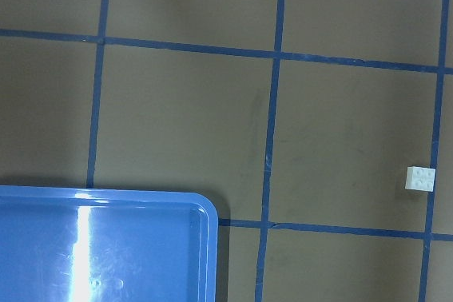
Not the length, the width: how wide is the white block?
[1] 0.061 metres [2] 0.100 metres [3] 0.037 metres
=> [3] 0.037 metres
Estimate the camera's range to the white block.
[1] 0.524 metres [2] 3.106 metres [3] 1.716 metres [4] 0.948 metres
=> [1] 0.524 metres
